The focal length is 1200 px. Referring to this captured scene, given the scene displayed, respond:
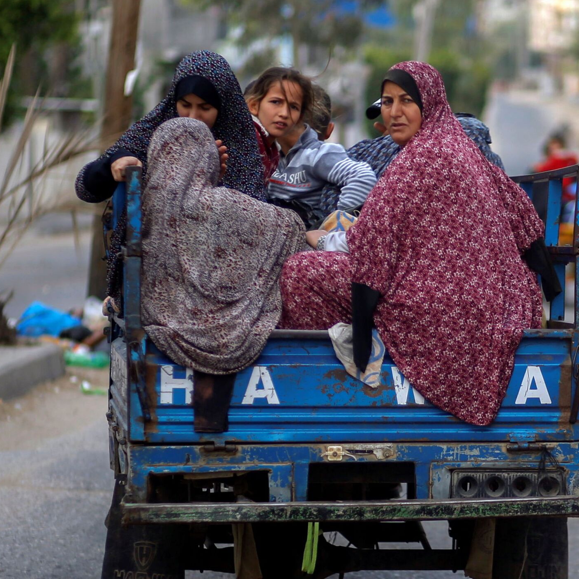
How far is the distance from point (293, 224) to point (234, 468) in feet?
2.94

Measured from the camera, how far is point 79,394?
9104 mm

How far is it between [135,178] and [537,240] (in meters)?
1.39

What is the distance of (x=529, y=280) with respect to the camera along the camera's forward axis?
4.01 metres

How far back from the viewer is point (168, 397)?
3.65 metres

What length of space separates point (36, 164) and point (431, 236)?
4905mm

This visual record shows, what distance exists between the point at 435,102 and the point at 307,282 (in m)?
0.79

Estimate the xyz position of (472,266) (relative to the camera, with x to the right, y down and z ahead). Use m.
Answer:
(0.58, -0.08, 3.81)

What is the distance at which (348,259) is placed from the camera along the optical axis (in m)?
3.90

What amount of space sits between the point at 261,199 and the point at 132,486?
1.31 metres

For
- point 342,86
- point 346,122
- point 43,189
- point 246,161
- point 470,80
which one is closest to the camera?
point 246,161

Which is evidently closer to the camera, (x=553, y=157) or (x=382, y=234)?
(x=382, y=234)

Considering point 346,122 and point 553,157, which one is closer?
point 553,157

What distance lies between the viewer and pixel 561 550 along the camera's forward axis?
403 centimetres

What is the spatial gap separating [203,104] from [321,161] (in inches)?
24.1

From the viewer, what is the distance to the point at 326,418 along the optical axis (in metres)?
3.71

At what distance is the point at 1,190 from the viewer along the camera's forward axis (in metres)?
8.40

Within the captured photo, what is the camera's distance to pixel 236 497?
3905mm

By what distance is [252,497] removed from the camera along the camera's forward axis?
12.8 feet

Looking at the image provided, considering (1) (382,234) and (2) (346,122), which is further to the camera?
(2) (346,122)

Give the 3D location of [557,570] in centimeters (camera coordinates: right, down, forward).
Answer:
(91, 95, 402)

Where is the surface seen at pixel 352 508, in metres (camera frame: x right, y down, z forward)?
(0.19, 0.67, 3.62)

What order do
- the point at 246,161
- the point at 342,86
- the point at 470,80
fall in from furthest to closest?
the point at 470,80 → the point at 342,86 → the point at 246,161
